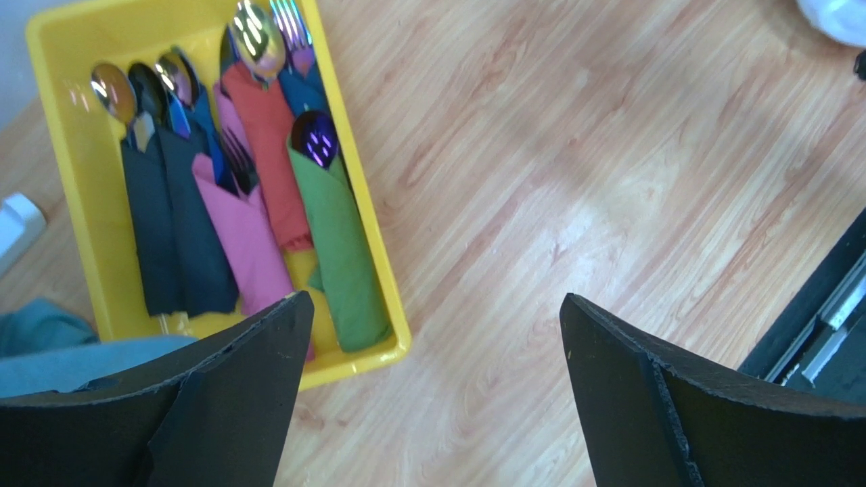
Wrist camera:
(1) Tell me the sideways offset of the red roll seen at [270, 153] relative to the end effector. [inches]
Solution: Left by 5.9 in.
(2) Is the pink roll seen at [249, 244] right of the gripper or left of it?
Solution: Left.
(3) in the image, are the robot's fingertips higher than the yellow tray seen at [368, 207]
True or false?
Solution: False.
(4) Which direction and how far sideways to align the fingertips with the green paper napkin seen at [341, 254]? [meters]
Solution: Left by 0.086 m.
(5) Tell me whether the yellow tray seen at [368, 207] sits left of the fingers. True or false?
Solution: True.
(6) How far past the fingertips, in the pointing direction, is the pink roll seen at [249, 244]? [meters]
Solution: 0.167 m.
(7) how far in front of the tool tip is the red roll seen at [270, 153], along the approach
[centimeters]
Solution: 22.9 cm.
